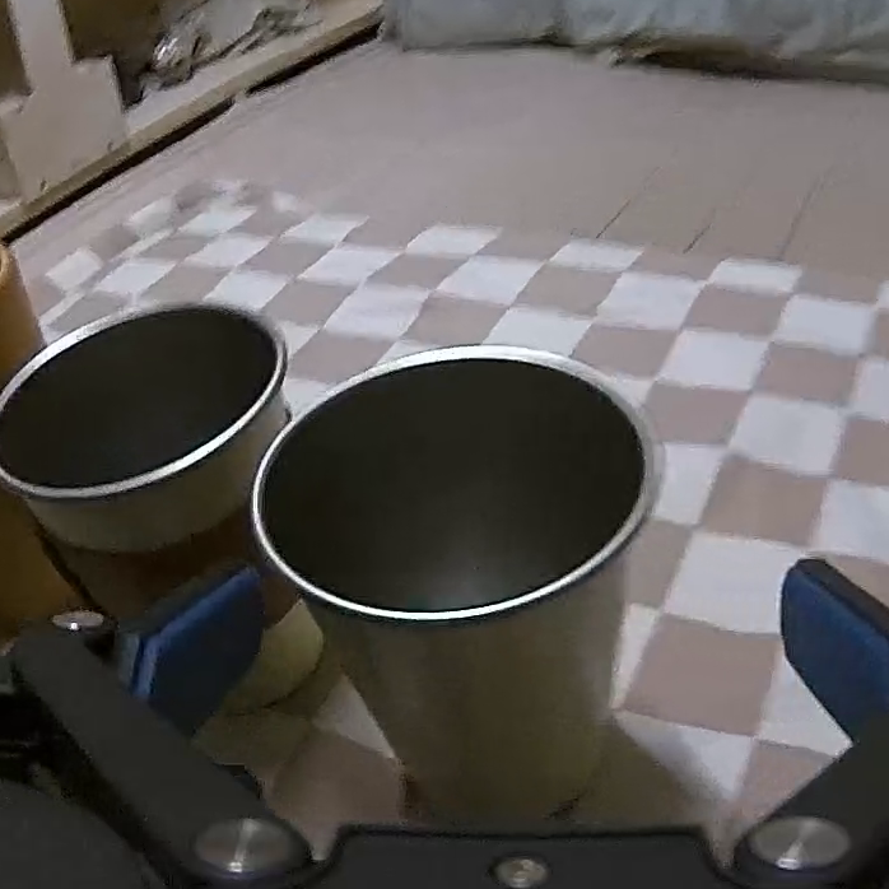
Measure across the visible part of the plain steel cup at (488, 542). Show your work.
Real span ≈ 10.0 cm
Endpoints: (376, 370), (607, 722)
Span in the image = √((607 - 376)² + (722 - 370)²) = 421 px
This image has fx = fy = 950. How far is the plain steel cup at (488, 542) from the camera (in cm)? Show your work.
Depth = focal length × real span / span in the image = 950 × 10.0 / 421 = 22.6 cm
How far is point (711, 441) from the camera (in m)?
0.348
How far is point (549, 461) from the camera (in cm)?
22.1
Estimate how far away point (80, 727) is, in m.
0.069
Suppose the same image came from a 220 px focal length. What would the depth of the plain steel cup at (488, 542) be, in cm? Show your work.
Depth = focal length × real span / span in the image = 220 × 10.0 / 421 = 5.2 cm
